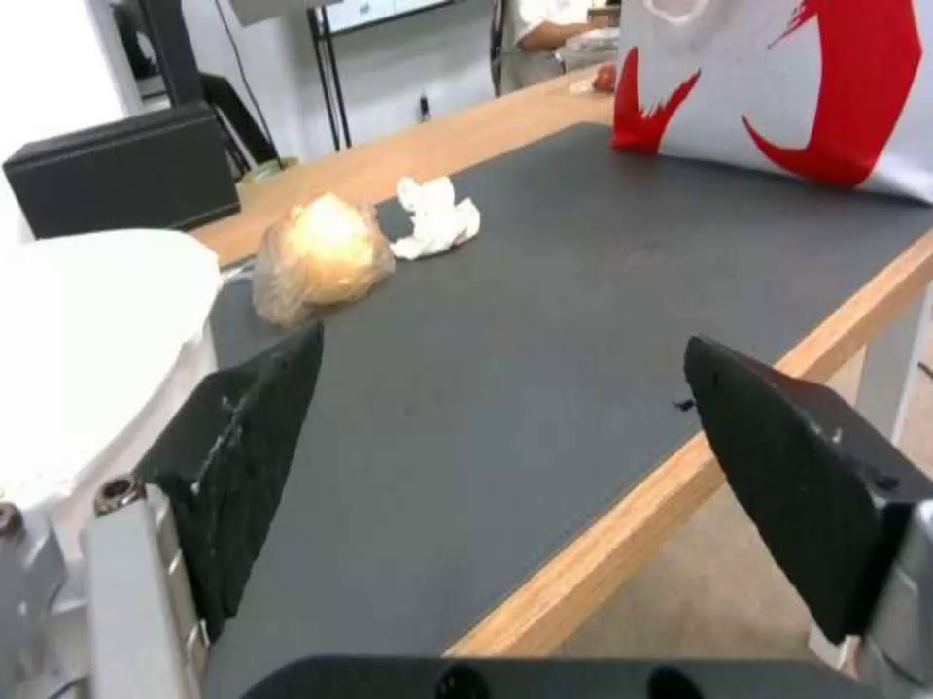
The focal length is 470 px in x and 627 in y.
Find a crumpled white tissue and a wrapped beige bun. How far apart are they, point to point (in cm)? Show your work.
Crumpled white tissue: pixel (437, 216), depth ≈ 40.1 cm
Wrapped beige bun: pixel (321, 255), depth ≈ 34.1 cm
Offset in the image plane ≈ 8.8 cm
Depth offset = 40.1 − 34.1 = 6.0 cm
Total distance = √(offset in the image plane² + depth offset²) = √(8.8² + 6.0²) = 10.7 cm
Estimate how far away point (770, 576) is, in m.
1.01
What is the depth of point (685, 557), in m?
1.07
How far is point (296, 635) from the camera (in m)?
0.18
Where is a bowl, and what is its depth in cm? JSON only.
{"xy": [86, 349], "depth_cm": 24.3}
